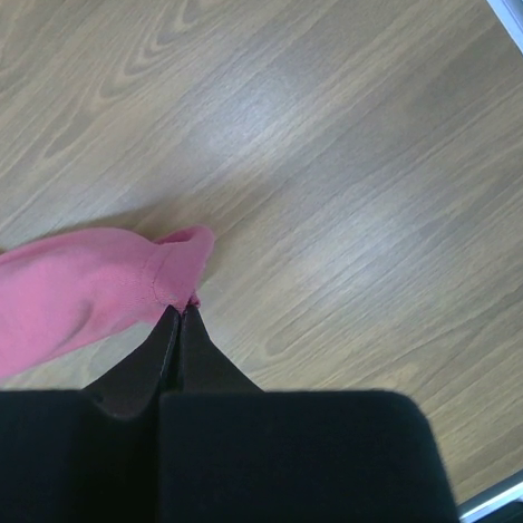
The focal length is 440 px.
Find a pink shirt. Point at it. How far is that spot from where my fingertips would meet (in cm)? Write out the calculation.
Where the fingertips would meet: at (181, 315), depth ≈ 14.9 cm
Pink shirt: at (29, 300), depth ≈ 31.8 cm
Ahead = object depth - fingertip depth = 31.8 - 14.9 = 16.9 cm
Right of the fingertips ≈ -11.8 cm
Down from the fingertips ≈ 1.2 cm
Total distance = √(ahead² + right² + down²) = √(16.9² + (-11.8)² + 1.2²) = 20.6 cm
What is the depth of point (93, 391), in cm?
8.0
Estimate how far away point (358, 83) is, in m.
0.282
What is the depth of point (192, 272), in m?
0.308
